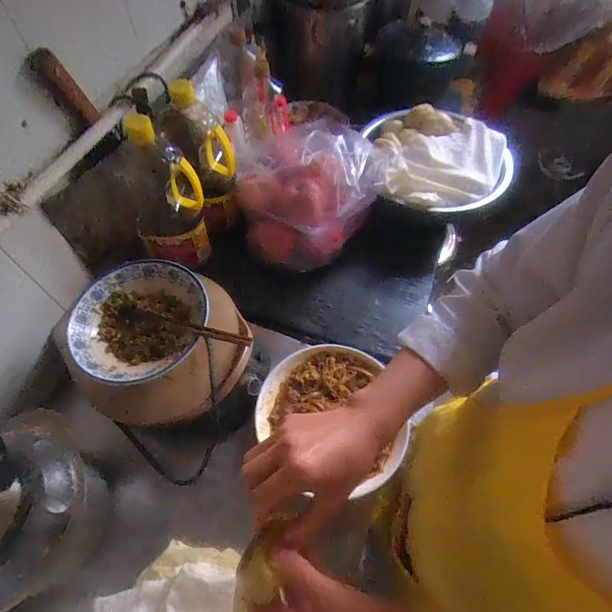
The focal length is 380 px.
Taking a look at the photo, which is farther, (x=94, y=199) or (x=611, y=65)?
(x=611, y=65)

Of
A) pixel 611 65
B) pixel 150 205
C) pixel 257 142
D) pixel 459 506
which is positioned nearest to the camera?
pixel 459 506

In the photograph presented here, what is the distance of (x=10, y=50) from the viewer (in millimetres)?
448

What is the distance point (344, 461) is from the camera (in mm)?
344

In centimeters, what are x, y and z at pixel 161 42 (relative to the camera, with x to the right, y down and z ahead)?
(-26.5, -48.4, 67.6)

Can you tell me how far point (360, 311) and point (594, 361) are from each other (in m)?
0.519

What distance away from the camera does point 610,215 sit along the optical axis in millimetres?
259

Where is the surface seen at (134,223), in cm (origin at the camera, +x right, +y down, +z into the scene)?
(-31.4, -15.1, 68.1)

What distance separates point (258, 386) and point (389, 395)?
317mm

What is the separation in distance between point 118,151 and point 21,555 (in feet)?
1.828

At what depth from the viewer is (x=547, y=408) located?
29.8 centimetres

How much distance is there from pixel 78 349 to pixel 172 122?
42.0cm

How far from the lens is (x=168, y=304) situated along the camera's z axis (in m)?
0.628

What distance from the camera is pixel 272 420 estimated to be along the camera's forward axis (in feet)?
2.126

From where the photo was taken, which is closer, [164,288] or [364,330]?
[164,288]

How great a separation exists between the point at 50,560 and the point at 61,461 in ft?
0.362

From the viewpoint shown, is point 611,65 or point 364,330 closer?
point 364,330

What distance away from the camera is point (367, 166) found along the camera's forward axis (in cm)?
76.1

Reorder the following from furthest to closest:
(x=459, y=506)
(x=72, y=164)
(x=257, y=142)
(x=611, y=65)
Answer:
1. (x=611, y=65)
2. (x=257, y=142)
3. (x=72, y=164)
4. (x=459, y=506)

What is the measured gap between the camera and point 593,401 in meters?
0.260

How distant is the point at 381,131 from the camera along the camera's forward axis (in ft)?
3.116

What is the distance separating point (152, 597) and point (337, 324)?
0.507 m

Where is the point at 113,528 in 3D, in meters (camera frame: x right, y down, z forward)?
(-0.281, 0.324, 0.552)
